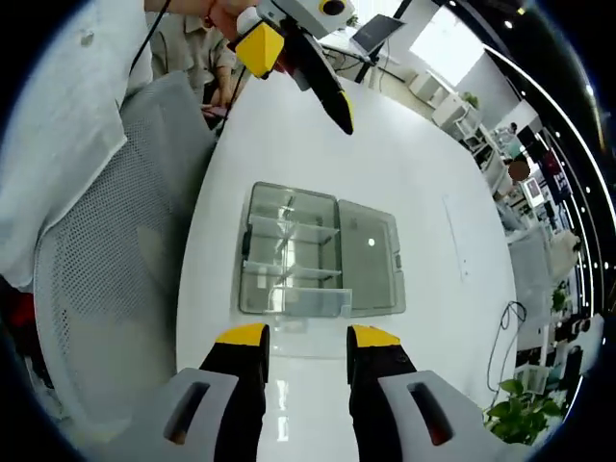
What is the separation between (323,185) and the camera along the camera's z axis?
340 millimetres

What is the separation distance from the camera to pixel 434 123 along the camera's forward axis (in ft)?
9.194

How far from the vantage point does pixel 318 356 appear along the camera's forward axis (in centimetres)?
23.3

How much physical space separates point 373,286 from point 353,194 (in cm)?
16.7

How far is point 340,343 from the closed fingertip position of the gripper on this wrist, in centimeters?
15.3

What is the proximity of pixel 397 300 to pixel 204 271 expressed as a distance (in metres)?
0.269

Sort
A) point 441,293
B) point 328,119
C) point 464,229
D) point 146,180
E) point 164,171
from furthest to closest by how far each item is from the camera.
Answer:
1. point 464,229
2. point 328,119
3. point 441,293
4. point 164,171
5. point 146,180

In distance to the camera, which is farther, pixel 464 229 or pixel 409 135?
pixel 409 135

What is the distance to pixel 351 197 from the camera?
13.81 inches

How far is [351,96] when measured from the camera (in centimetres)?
53.2

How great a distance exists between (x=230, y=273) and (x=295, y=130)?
0.305 metres

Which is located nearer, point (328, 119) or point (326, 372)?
point (326, 372)

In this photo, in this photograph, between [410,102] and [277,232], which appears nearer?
[277,232]

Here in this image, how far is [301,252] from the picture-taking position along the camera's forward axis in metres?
0.280

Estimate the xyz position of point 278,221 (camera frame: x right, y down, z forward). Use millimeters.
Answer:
(-35, -16, 237)

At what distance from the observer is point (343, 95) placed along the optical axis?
17.0cm

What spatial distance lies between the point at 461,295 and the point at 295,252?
1.326 feet

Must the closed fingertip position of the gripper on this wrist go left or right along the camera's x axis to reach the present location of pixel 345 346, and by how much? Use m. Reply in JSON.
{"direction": "right", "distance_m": 0.045}

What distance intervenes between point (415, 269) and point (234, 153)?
0.383 m

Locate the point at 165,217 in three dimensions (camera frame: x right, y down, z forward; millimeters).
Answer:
(-190, -25, 220)

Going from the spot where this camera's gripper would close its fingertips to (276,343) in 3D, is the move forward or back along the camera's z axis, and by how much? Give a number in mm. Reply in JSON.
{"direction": "forward", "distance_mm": 99}

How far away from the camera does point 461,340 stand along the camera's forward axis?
321 millimetres

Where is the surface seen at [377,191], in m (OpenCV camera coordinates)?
(0.136, -0.089, 0.382)

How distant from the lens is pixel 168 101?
6.94 inches

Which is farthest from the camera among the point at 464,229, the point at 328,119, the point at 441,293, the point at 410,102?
the point at 410,102

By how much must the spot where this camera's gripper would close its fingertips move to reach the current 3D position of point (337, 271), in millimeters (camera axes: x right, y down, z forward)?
(28, -20, 104)

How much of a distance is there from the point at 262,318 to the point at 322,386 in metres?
0.125
